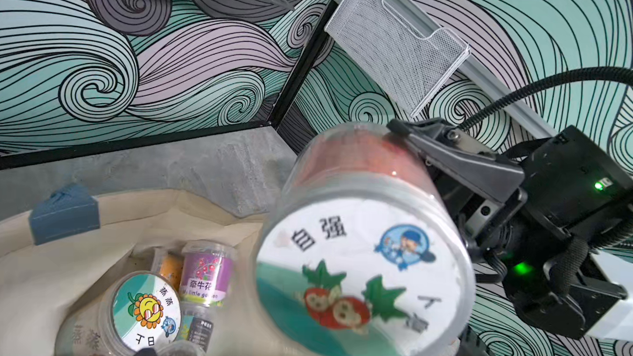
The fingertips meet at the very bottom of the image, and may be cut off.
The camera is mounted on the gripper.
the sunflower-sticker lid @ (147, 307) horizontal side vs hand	Left.
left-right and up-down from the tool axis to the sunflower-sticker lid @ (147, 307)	15.8 cm left / 14.3 cm down.
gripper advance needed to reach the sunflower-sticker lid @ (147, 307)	14.8 cm.
